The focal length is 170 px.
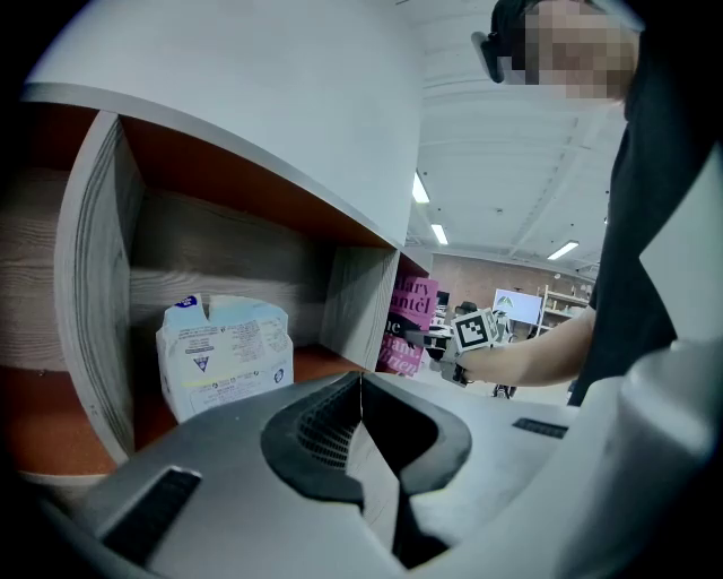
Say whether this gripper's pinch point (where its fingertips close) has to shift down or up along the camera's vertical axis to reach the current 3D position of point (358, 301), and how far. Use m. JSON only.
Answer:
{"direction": "up", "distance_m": 0.032}

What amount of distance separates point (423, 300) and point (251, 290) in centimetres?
35.1

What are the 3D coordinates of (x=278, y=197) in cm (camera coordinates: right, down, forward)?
(-7.2, -7.9, 12.8)

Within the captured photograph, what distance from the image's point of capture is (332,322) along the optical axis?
0.32 metres

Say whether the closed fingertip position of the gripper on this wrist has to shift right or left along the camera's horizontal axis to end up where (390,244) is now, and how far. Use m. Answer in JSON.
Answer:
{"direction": "right", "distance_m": 0.032}

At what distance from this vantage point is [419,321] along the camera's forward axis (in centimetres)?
39.3

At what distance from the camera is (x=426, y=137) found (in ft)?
4.65

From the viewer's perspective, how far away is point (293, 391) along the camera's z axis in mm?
77

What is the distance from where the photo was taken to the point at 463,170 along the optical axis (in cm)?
174.1

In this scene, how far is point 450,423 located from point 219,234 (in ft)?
0.86

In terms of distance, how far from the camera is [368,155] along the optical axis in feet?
1.13

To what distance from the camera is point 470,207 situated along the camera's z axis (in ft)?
8.30

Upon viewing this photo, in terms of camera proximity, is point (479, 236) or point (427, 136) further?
point (479, 236)

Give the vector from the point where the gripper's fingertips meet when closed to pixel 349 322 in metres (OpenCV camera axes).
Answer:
(-0.030, 0.006, 0.186)

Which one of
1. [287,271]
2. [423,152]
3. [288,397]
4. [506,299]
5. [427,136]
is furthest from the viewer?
[506,299]

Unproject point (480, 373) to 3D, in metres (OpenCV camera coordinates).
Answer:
(0.246, 0.176, 0.291)

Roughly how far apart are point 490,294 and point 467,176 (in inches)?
117.31

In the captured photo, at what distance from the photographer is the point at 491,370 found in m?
0.28

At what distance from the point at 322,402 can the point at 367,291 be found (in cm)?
21.6

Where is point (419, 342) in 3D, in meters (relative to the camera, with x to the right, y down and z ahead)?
(0.131, 0.121, 0.368)

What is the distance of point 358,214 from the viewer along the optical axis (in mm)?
164

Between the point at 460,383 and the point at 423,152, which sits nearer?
the point at 460,383

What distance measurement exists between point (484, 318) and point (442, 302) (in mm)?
4414

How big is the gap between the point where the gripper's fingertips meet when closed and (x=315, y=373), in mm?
157

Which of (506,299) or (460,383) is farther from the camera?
(506,299)

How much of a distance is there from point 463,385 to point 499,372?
0.279 ft

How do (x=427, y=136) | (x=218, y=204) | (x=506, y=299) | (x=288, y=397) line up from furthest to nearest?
(x=506, y=299) → (x=427, y=136) → (x=218, y=204) → (x=288, y=397)
